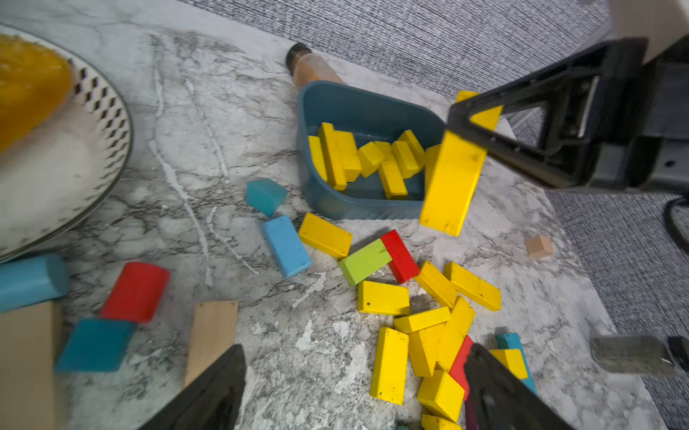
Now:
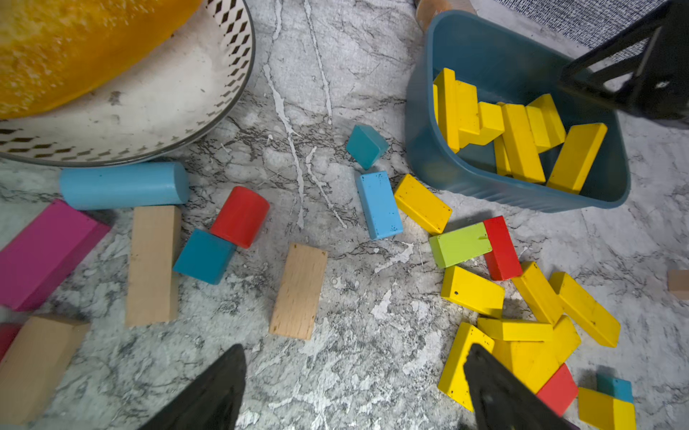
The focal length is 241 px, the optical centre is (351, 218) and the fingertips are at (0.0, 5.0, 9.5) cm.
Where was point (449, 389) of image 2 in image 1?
[377, 392]
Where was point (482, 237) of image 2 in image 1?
[381, 250]
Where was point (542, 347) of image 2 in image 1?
[444, 327]
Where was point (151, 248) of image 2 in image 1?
[22, 356]
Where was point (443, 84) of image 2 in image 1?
[323, 135]
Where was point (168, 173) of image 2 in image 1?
[39, 268]
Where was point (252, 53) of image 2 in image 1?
[131, 135]
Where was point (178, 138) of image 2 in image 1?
[49, 230]
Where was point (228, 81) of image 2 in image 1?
[106, 163]
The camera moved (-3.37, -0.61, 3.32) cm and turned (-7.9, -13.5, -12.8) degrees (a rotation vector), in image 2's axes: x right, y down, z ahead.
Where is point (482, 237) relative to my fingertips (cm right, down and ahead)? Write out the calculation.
In image 1: (381, 250)
Lens distortion: small
Without the rotation = (381, 250) rotated by (7.9, 13.5, 12.8) degrees = (436, 230)
Shift in x = 436 - 482 = -46 px
Pixels from centre = 436 - 351 = 85 px
Depth = (focal length * move right - pixels from centre * move ahead) / shift = (241 * (-3.37) - 85 * 3.32) / (-46) = (-812.17 - 282.2) / (-46) = -1094.37 / (-46) = 23.8 cm
Right of the camera: about 12.9 cm
Down from the camera: about 1.7 cm
From the fingertips = (right, down, depth) - fingertips = (12.9, 1.7, 23.8) - (0.0, 5.0, 9.5) = (12.9, -3.3, 14.3) cm
Is that point where the fingertips would close? no
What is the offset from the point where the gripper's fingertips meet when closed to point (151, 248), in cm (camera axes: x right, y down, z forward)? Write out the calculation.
In image 1: (22, 356)
Lens distortion: small
Without the rotation = (22, 356) rotated by (7.9, 13.5, 12.8) degrees = (143, 240)
Shift in x = 143 - 151 = -8 px, too small to triangulate
Depth by eye: about 16.1 cm
Right of the camera = (x - centre x) * depth / focal length = (151 - 351) * 16.1 / 241 = -13.4 cm
Down from the camera = (y - centre y) * depth / focal length = (248 - 218) * 16.1 / 241 = 2.0 cm
From the fingertips = (right, down, depth) - fingertips = (-13.4, 2.0, 16.1) - (0.0, 5.0, 9.5) = (-13.4, -3.0, 6.6) cm
Is that point where the fingertips would close? no
